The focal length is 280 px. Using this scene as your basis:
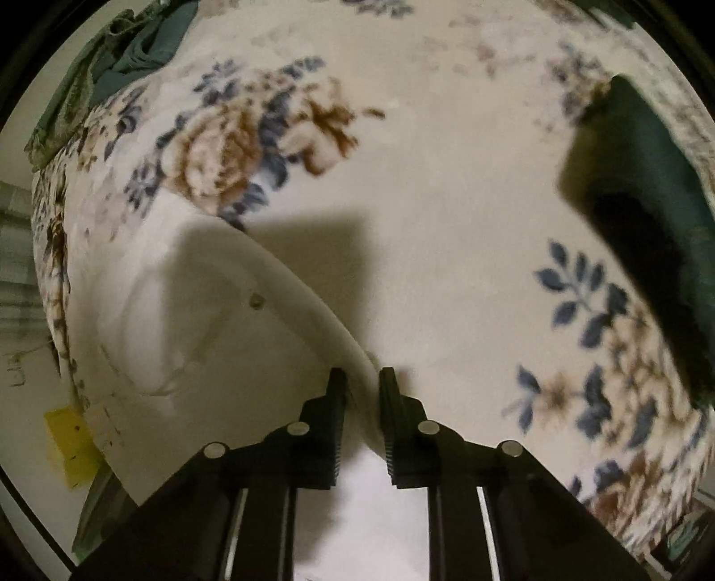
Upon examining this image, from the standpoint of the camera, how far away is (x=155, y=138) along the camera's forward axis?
21.8 centimetres

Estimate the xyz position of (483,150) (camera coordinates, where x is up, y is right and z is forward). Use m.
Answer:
(0.111, 0.092, 0.166)

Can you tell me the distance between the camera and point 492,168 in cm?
16.5

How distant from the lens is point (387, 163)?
17.3 cm

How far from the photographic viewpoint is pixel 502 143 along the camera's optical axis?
6.48 inches

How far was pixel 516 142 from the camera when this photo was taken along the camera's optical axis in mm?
163

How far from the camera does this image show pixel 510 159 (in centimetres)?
16.4

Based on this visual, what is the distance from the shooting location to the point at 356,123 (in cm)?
17.7

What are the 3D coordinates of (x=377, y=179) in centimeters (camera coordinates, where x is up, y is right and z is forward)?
(8.3, 1.3, 17.3)

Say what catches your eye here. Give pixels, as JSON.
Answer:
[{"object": "dark green folded cloth", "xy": [648, 224]}, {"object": "small button", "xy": [257, 302]}, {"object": "floral blanket", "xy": [447, 179]}]

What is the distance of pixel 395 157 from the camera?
17.3cm
